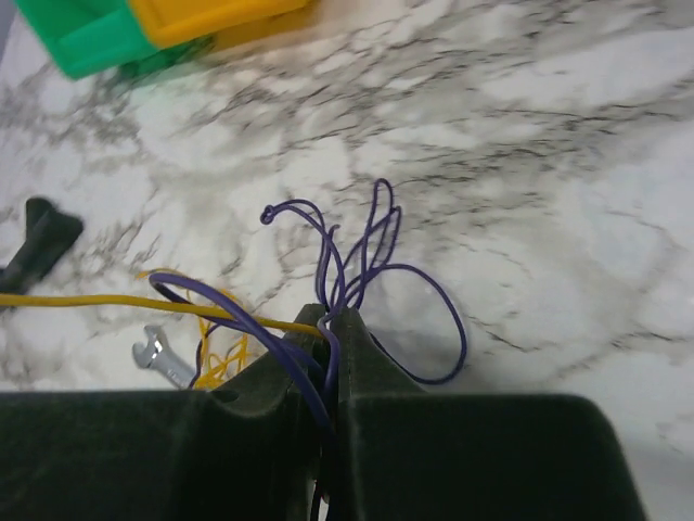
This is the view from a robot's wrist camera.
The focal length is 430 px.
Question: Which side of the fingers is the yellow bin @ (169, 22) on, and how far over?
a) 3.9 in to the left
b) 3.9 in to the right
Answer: a) 3.9 in to the left

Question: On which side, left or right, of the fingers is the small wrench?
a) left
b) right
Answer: a) left

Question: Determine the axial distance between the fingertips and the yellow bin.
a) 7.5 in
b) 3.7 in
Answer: a) 7.5 in

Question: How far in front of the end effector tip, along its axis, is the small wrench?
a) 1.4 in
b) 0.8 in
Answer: a) 1.4 in

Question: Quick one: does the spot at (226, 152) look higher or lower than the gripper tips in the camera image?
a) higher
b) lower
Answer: a) higher

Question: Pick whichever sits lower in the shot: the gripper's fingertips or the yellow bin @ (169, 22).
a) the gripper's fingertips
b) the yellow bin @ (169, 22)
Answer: a) the gripper's fingertips

